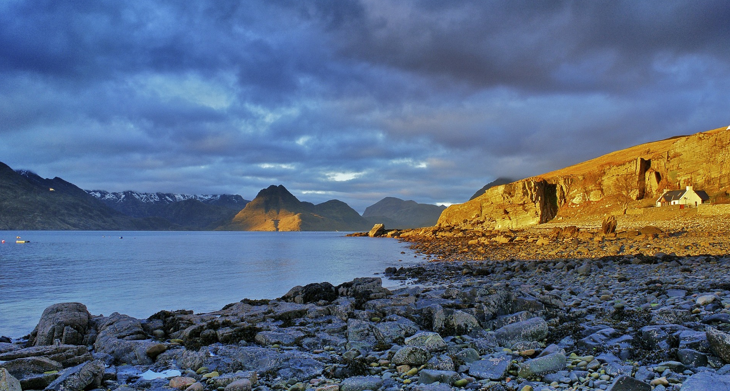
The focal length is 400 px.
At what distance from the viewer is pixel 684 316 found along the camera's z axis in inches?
268

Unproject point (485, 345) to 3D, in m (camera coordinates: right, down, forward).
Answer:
(2.01, 2.46, 6.52)

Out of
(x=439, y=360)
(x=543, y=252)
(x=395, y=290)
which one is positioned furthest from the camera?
(x=543, y=252)

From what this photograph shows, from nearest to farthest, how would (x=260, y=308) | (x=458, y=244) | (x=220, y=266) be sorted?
(x=260, y=308)
(x=220, y=266)
(x=458, y=244)

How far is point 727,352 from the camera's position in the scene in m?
4.37

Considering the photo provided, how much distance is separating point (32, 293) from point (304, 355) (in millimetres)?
20204

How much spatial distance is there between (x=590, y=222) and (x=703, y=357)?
181 feet

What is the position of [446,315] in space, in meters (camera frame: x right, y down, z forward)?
(1.70, 2.47, 8.19)

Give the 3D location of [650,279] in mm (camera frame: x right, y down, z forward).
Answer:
(9061, 2673, 12274)

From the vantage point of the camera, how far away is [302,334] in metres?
8.60

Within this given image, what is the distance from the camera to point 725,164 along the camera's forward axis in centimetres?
5103

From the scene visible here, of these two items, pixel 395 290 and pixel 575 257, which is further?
pixel 575 257

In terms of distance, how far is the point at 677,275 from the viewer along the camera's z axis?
12.8 meters

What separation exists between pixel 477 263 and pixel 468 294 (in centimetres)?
1680

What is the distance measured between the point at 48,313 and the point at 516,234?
46600 millimetres

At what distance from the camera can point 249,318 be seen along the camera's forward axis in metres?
10.6

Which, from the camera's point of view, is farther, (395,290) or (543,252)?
(543,252)

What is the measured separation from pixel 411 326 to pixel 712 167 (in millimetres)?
65416

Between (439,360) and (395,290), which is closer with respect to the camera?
(439,360)

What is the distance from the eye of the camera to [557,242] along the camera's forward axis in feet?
110

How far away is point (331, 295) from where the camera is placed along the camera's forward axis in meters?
13.8

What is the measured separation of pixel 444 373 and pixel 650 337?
3.11 m

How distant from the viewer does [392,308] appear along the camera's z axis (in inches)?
404
